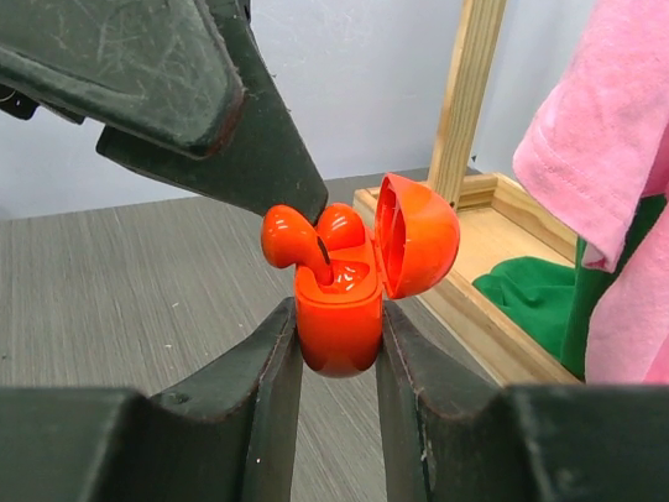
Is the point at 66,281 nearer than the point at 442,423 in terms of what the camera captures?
No

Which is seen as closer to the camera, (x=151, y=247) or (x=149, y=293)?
(x=149, y=293)

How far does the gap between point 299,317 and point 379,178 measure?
0.67 metres

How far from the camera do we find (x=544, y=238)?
24.23 inches

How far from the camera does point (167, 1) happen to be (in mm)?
73

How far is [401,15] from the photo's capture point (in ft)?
2.33

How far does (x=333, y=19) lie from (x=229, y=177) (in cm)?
61.3

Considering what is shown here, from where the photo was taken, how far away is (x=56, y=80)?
0.238 ft

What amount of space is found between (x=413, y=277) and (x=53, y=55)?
0.07 meters

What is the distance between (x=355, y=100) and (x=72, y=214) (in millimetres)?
430

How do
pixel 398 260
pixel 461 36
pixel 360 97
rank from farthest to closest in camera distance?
pixel 360 97 > pixel 461 36 > pixel 398 260

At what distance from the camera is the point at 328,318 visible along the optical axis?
0.10 meters

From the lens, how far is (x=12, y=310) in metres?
0.44

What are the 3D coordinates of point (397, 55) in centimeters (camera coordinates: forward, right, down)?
(74.4, 9.8, -30.2)

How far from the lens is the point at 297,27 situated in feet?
2.16

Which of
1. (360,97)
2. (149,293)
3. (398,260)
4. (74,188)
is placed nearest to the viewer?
(398,260)

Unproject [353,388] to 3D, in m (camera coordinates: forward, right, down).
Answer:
(0.396, 0.015, 0.113)

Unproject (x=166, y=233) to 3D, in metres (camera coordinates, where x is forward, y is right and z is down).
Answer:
(0.571, -0.196, -0.021)

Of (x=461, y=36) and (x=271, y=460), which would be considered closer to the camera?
(x=271, y=460)

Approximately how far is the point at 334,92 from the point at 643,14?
0.59m

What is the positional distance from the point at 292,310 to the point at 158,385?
0.29 m

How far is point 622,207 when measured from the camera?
20.1 cm

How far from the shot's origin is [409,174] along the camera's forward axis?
781mm
